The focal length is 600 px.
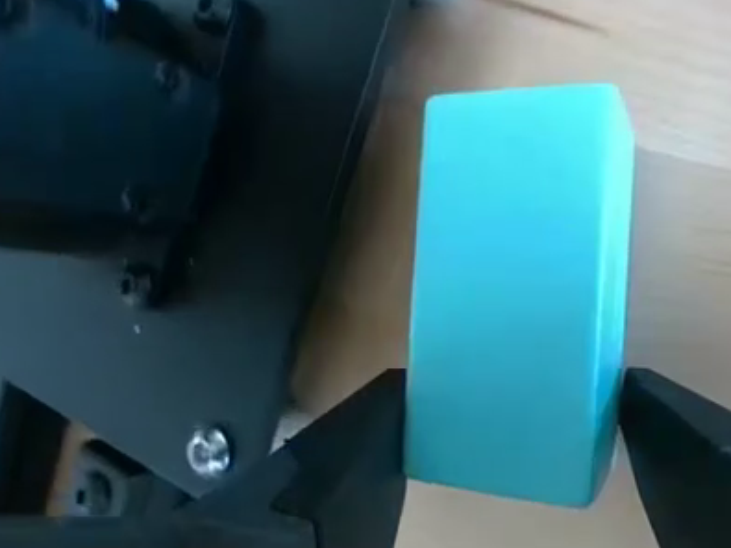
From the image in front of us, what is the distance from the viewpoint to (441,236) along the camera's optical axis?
0.09 metres

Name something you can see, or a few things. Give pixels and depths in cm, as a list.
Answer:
- teal block (522, 287): 8.8 cm

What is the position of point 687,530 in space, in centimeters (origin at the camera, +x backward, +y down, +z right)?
(-7.0, 3.2, 4.1)

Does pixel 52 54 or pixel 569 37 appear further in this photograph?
pixel 569 37

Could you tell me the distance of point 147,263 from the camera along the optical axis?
0.407ft

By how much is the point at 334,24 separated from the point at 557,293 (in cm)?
7.0

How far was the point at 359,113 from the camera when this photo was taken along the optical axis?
0.390 ft

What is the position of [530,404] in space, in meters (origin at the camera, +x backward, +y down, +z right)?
(-0.086, 0.019, 0.024)

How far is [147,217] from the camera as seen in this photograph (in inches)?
4.34

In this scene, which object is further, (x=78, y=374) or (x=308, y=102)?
(x=78, y=374)

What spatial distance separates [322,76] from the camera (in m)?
0.12

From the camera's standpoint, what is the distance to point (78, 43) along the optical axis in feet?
0.30

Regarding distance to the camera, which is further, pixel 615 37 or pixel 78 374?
pixel 78 374

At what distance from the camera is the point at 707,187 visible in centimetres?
10.3

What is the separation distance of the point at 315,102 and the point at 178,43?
0.03 metres

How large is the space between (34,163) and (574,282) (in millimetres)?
79

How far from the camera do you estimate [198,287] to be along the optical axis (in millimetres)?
131

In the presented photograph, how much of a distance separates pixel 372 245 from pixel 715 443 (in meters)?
0.09
